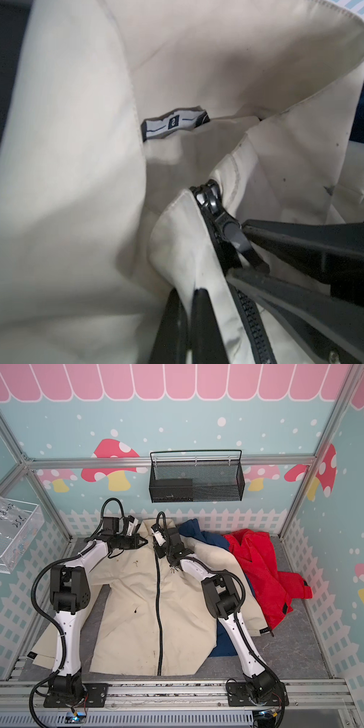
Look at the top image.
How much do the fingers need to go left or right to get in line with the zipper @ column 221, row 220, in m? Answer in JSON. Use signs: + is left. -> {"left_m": -0.016}
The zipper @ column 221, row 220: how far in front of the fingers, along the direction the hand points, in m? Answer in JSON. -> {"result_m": 0.034}
